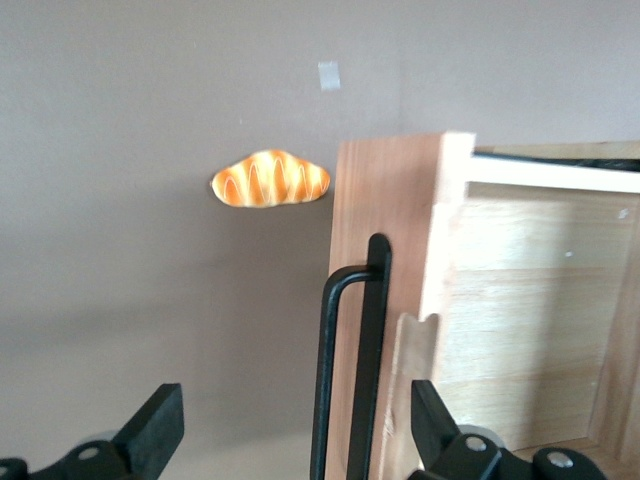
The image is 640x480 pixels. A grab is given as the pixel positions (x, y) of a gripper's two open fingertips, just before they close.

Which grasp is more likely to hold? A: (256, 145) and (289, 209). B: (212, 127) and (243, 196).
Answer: A

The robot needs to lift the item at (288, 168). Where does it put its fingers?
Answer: [[270, 142], [272, 212]]

